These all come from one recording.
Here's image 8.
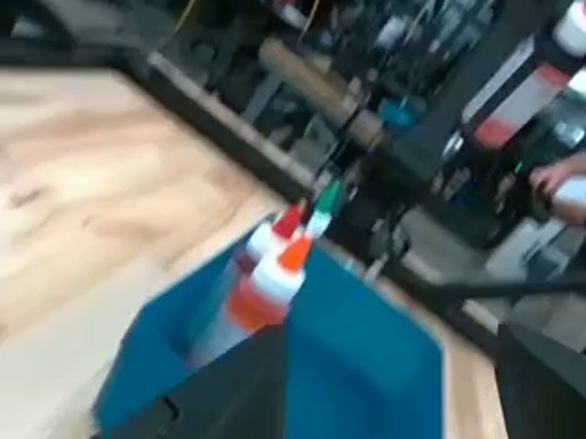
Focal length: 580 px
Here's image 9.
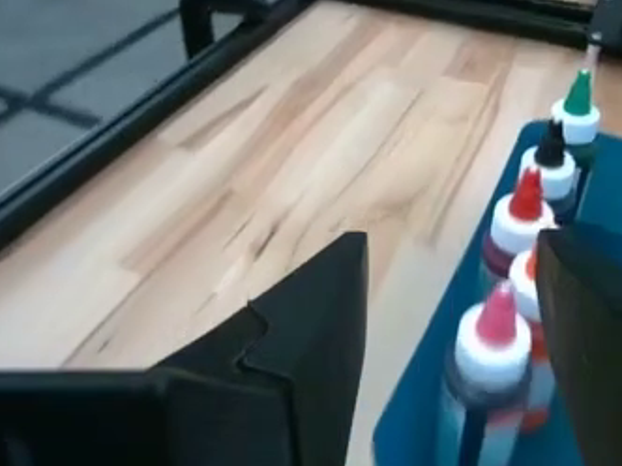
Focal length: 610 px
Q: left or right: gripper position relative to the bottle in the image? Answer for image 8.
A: left
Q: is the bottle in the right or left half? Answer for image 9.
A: right
